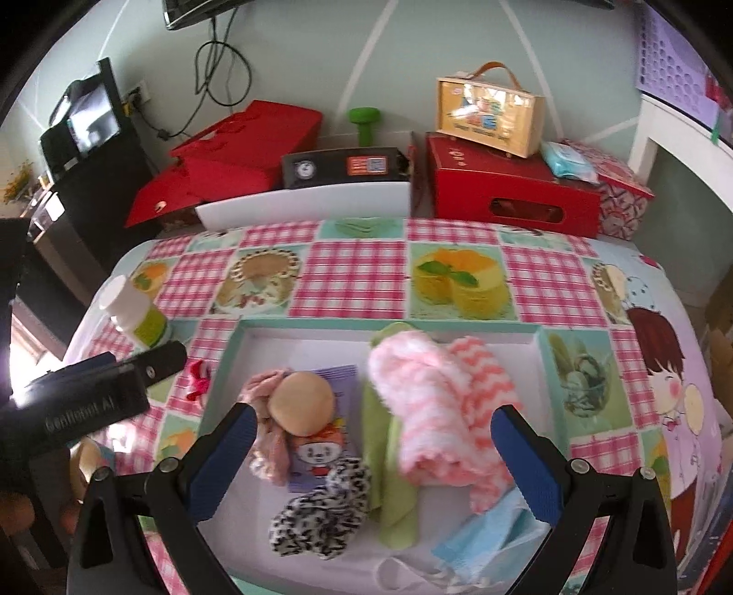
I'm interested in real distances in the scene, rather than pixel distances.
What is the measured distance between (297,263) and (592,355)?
0.360m

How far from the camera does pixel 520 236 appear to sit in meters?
0.337

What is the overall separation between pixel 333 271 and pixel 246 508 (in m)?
0.267

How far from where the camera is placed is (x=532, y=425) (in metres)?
0.197

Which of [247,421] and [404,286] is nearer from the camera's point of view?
[247,421]

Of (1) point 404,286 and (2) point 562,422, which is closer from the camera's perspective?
(2) point 562,422

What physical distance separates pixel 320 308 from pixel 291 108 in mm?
537

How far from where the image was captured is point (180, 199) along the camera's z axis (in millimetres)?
462

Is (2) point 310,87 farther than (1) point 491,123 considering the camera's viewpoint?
Yes

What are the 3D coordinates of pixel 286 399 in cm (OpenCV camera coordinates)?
(-6.3, 5.7, 19.8)

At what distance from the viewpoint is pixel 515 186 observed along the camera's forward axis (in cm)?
38.7

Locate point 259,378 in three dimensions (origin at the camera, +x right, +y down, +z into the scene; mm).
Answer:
(-97, 49, 229)

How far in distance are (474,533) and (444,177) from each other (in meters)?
0.455

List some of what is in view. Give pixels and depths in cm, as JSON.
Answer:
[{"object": "white board", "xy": [303, 204], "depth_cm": 42.1}, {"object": "green dumbbell", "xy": [364, 121], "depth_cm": 50.7}, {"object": "worktop", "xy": [358, 270], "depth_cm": 32.3}, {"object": "purple cartoon packet", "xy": [316, 453], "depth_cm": 18.7}, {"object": "rolled pink-and-white fuzzy towel", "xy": [426, 403], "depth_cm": 14.8}, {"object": "tan round sponge", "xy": [300, 403], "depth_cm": 19.5}]

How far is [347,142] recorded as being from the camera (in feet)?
1.960

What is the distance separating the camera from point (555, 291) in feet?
0.918

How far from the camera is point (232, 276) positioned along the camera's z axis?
0.345 metres

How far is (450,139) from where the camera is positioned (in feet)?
1.599
